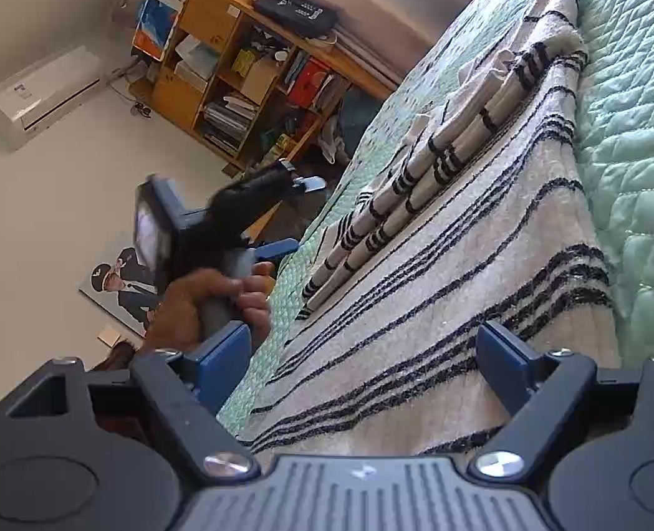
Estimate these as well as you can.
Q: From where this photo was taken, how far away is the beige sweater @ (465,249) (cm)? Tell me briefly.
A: 21.9 centimetres from the camera.
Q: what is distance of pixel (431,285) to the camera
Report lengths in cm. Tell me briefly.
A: 23.5 centimetres.
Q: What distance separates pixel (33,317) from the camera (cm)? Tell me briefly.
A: 177.9 centimetres or so.
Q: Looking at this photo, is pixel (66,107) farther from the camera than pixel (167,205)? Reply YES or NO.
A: YES.
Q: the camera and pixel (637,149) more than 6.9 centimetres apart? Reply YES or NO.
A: YES.
